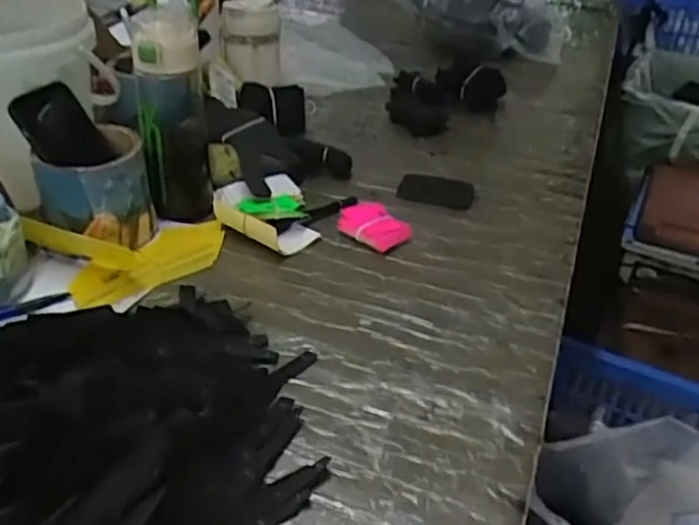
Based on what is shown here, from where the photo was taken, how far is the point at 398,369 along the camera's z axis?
57.7 cm

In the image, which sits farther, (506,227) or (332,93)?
(332,93)

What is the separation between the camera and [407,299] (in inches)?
25.96

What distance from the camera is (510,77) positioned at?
1.205m

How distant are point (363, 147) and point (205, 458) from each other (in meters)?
0.534

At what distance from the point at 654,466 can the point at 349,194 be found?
432mm

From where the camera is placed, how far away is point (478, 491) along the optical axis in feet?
1.572

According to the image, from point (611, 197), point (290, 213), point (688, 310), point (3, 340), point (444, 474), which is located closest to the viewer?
point (444, 474)

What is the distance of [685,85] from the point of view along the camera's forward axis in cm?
159.4

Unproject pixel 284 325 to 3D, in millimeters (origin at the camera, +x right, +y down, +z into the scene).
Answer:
(-58, 56, 613)

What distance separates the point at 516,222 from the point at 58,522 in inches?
21.62

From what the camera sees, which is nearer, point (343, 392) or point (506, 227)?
point (343, 392)

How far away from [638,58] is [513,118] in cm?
68.3

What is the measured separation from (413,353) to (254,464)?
7.00 inches

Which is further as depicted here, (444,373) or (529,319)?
(529,319)

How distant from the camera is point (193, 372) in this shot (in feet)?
1.755

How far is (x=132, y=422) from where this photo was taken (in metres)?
0.476

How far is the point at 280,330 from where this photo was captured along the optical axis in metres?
0.606

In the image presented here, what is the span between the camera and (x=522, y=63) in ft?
4.081

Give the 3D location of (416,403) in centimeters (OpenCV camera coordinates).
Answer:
(5.3, 11.1, 54.6)

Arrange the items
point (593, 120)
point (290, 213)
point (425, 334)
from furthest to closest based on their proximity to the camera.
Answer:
1. point (593, 120)
2. point (290, 213)
3. point (425, 334)

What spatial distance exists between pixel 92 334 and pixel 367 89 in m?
0.690

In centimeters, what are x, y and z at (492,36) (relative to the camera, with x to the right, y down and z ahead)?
(24.2, -38.2, 118.7)
